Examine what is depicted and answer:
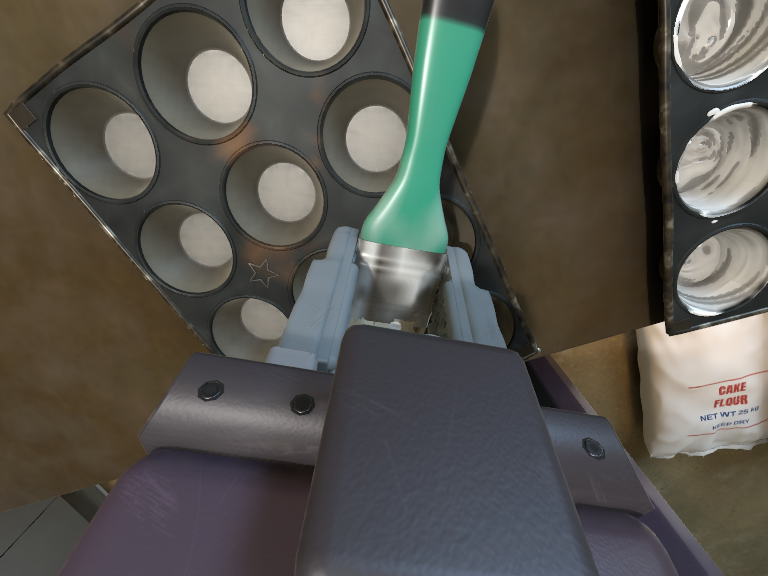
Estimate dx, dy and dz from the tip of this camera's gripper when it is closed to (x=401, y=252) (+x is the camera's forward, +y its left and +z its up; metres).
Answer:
(-0.018, -0.001, 0.003)

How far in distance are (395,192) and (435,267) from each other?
0.036 meters

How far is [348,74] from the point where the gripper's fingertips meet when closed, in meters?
0.104

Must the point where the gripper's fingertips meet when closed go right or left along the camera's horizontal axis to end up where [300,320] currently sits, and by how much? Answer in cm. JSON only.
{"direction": "left", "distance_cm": 3.0}

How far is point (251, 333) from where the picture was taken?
0.881 ft

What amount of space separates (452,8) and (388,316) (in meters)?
0.113

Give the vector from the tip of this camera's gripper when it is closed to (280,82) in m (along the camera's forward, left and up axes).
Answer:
(0.020, 0.061, 0.096)

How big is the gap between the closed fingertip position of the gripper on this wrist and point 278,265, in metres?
0.095

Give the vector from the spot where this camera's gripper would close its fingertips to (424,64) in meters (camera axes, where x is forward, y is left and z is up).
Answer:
(-0.043, -0.008, 0.064)

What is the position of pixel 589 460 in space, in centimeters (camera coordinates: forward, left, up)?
(6.8, -4.2, -3.5)

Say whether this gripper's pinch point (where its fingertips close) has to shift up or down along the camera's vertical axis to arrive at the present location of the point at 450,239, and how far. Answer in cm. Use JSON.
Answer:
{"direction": "up", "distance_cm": 2.2}

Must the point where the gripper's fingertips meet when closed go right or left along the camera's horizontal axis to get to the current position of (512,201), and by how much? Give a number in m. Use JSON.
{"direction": "right", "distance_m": 0.081}

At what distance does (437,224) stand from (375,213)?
2.5 centimetres

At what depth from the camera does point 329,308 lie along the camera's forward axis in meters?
0.104

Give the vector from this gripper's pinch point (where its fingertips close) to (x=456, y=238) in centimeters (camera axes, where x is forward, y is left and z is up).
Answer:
(7.5, -4.4, 2.2)

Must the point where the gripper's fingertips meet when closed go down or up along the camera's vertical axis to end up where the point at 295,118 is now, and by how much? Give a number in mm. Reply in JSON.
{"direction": "up", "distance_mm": 81}

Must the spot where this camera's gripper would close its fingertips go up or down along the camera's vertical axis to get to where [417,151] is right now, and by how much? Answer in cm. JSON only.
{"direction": "up", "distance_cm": 3.9}

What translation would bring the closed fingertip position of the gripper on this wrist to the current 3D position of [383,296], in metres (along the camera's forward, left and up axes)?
(-0.011, 0.006, -0.016)

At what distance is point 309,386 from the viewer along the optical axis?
0.070m

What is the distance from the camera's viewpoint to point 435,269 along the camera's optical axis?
144 mm
